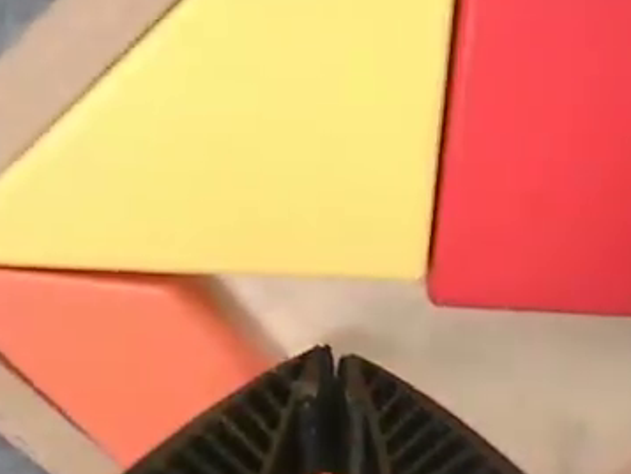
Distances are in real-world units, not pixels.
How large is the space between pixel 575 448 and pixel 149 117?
8.6cm

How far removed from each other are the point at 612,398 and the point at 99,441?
0.265 ft

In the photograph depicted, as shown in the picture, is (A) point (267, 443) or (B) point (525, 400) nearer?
(A) point (267, 443)

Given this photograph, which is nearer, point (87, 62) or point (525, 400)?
point (87, 62)

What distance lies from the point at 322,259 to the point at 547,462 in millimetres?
55

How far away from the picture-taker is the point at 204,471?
0.097m

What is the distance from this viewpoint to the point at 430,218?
111mm

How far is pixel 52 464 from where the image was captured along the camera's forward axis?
12.3 centimetres

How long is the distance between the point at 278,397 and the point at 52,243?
0.122ft

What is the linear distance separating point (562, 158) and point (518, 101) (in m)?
0.010

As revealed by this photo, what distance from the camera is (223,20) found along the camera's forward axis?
10.1 centimetres

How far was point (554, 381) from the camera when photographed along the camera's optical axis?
5.05 inches

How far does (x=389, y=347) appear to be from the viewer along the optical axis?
126mm

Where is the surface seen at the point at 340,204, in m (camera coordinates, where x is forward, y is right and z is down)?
(0.109, 0.003, -0.004)

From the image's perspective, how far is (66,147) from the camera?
0.106m

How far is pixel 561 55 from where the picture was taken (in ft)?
0.338

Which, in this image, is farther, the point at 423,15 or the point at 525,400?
the point at 525,400

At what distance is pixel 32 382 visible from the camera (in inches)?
4.69

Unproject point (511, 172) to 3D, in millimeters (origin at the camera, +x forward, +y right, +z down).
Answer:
(108, 27, -9)

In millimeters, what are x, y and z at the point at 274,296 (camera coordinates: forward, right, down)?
(122, -6, 9)
